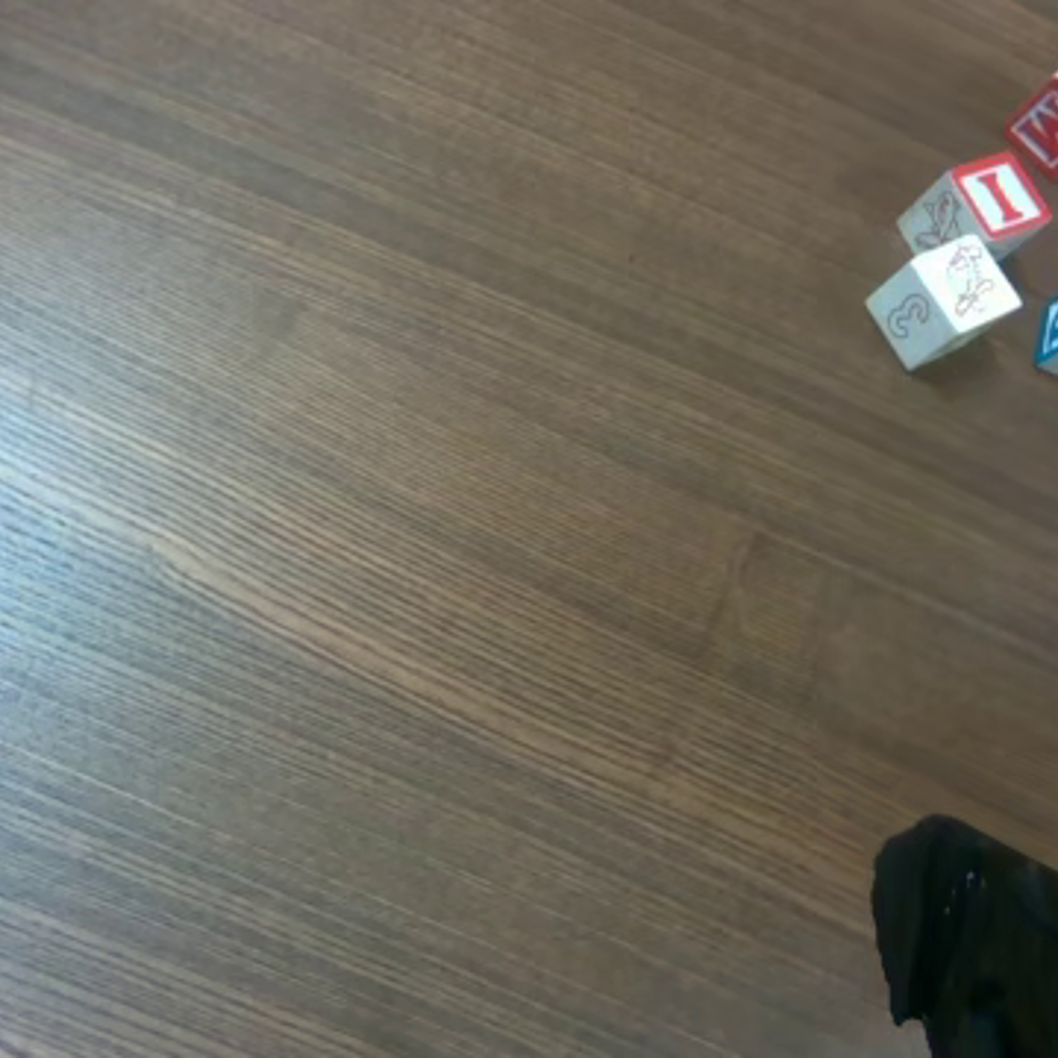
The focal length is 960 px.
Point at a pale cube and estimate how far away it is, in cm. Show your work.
Location: (947, 295)
Edges: (915, 260), (968, 341)
Size in the image = sqrt((968 - 915)^2 + (341 - 260)^2) = 97 px
Real size ≈ 3.2 cm
Distance = focal length * real size / size in the image = 960 * 3.2 / 97 = 31.7 cm
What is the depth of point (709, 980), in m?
0.27
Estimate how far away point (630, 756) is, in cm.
28.0
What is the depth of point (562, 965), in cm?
26.0
